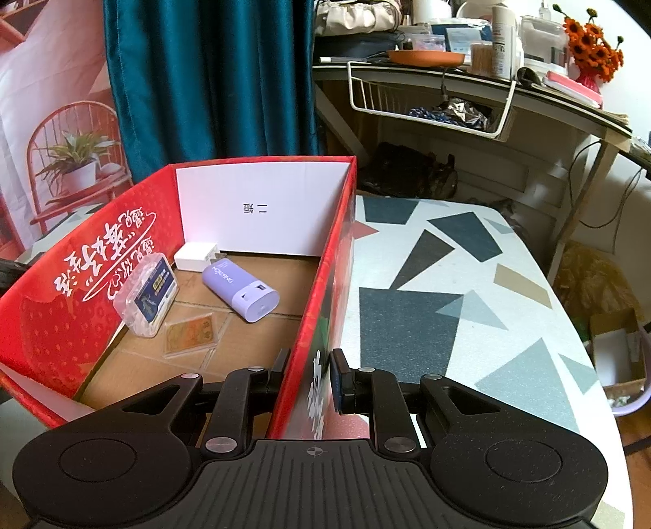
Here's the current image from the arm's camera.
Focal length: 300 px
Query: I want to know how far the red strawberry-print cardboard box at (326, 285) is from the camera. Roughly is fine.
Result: 5 in
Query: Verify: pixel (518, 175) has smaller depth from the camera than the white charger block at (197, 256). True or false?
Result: false
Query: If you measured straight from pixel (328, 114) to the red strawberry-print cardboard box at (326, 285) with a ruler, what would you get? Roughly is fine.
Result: 28 in
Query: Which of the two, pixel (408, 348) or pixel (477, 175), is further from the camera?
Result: pixel (477, 175)
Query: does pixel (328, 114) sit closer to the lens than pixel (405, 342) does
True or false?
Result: false
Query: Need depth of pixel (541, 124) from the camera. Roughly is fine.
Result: 26 in
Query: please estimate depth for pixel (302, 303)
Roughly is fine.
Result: 11 in
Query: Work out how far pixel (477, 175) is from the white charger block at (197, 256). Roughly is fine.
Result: 40 in
